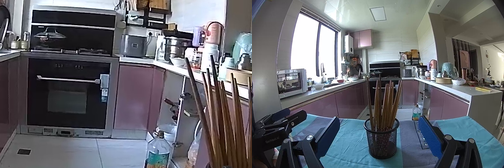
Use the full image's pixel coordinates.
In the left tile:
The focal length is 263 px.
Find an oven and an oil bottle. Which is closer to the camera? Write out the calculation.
Oven: at (70, 98), depth ≈ 247.1 cm
Oil bottle: at (157, 154), depth ≈ 185.7 cm
Depths: 185.7 < 247.1
Answer: oil bottle
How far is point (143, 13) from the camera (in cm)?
290.6
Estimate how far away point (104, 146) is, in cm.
238.4
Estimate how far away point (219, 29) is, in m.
1.768
